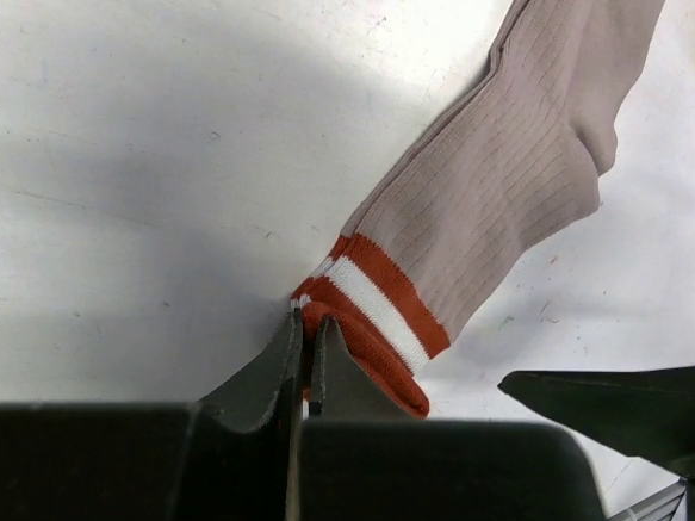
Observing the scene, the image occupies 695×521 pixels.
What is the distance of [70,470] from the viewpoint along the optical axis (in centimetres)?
3.1

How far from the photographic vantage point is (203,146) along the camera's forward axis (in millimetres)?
120

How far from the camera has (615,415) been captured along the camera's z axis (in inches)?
6.43

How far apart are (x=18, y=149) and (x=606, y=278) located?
29.1 centimetres

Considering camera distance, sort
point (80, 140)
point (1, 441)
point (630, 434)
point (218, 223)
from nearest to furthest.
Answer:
point (1, 441), point (80, 140), point (218, 223), point (630, 434)

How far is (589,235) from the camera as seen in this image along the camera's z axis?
251mm

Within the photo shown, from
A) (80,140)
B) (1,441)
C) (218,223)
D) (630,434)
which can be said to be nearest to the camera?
(1,441)

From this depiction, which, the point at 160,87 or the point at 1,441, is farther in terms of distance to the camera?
the point at 160,87

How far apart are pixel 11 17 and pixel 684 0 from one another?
0.899ft

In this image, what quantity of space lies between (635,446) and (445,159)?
4.95 inches

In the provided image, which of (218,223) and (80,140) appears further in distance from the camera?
(218,223)

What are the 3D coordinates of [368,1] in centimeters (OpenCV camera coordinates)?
(0.6, -7.4, 13.4)

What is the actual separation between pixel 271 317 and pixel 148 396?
43 millimetres

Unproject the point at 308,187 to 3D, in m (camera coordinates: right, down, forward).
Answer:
(-0.012, -0.022, 0.142)

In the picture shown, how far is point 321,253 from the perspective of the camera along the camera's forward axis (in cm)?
15.3

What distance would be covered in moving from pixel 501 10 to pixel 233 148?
0.11 meters

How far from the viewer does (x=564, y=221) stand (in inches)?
8.66

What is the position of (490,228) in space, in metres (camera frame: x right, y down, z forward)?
(0.058, -0.013, 0.192)

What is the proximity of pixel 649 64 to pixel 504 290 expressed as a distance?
0.13 m

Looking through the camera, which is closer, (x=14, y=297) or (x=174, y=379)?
(x=14, y=297)

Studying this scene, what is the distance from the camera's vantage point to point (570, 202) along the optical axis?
0.21 m

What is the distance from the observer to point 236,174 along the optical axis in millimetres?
128

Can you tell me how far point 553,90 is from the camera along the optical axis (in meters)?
0.19
